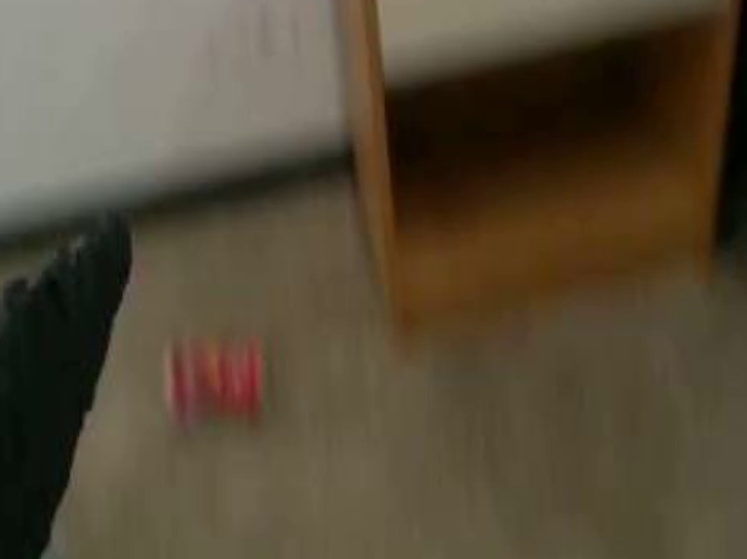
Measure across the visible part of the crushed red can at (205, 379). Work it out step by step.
Actual span ≈ 11.6 cm
Endpoints: (164, 382), (264, 377)
Span in the image = sqrt((264 - 164)^2 + (382 - 377)^2) = 100 px
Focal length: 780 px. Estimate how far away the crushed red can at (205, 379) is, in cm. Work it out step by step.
Distance = focal length * actual span / span in the image = 780 * 11.6 / 100 = 90.5 cm
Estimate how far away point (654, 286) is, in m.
0.940
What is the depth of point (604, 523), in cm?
75.2
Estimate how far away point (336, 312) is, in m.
0.979
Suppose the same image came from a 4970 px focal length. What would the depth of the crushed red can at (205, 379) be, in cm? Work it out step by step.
Distance = focal length * actual span / span in the image = 4970 * 11.6 / 100 = 576.5 cm
